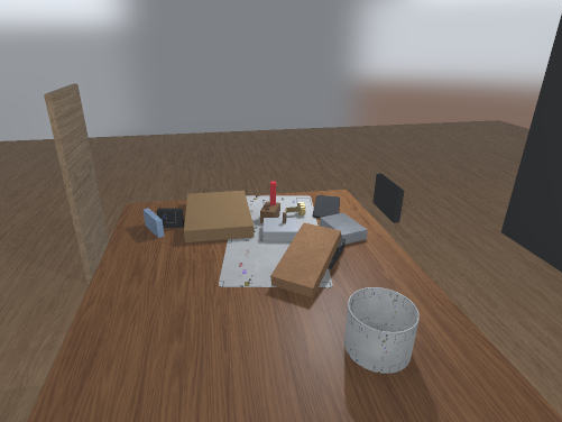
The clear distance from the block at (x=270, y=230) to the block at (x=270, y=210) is 1.1cm.
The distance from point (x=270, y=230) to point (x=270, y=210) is 9.7cm.
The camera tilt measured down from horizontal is 25°.
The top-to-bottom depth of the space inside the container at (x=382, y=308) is 7.5cm.
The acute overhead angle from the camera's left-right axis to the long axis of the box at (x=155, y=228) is 50°.
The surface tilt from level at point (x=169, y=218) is 90°.
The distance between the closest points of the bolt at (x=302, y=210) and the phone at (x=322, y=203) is 2.1cm.
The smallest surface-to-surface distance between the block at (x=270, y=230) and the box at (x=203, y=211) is 2.3cm.
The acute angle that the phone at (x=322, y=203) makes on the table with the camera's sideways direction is 80°.
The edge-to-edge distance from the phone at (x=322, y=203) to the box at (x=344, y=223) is 1.5cm.
